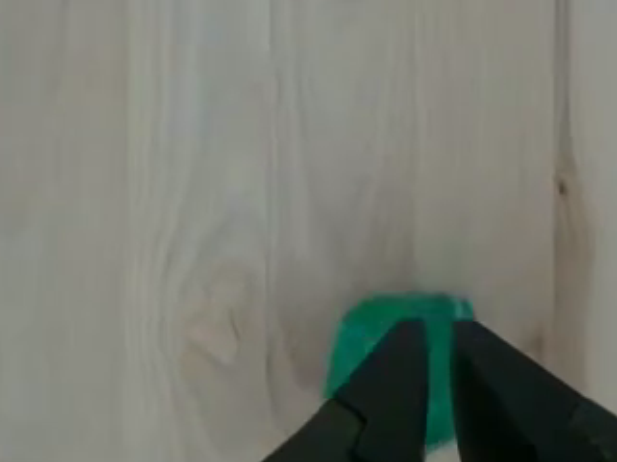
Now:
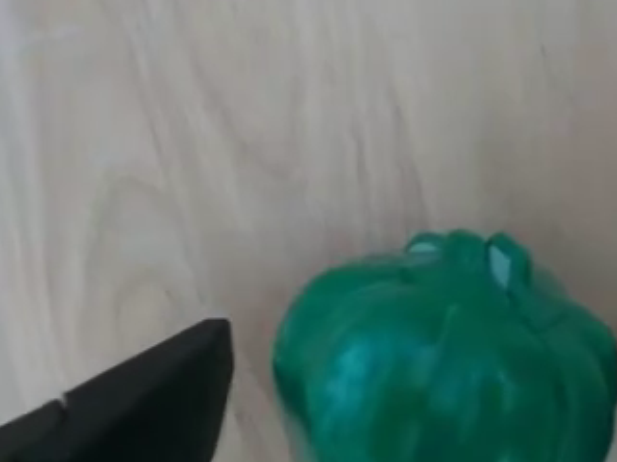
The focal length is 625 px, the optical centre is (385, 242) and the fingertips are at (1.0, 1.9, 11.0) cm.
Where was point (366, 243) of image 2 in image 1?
[376, 282]
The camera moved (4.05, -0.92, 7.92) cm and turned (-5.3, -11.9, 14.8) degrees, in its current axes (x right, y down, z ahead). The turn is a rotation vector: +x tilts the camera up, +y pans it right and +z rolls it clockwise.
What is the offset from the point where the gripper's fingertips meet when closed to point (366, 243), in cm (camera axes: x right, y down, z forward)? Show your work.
Match in image 1: (376, 282)
Lens distortion: small
Without the rotation = (376, 282) rotated by (5.3, 11.9, -14.8) degrees = (509, 209)
Parallax in x = 509 - 366 = 143 px
Pixels from centre = 509 - 385 = 124 px
Depth = (focal length * move right - pixels from centre * move ahead) / parallax = (625 * 4.05 - 124 * 7.92) / 143 = (2531.25 - 982.08) / 143 = 1549.17 / 143 = 10.8 cm
Right of the camera = (x - centre x) * depth / focal length = (366 - 385) * 10.8 / 625 = -0.3 cm
Down from the camera = (y - centre y) * depth / focal length = (243 - 242) * 10.8 / 625 = 0.0 cm
Offset = (right, down, depth) - fingertips = (-0.3, 0.0, 10.8) - (1.0, 1.9, 11.0) = (-1.3, -1.9, -0.2) cm
Between the fingers? no
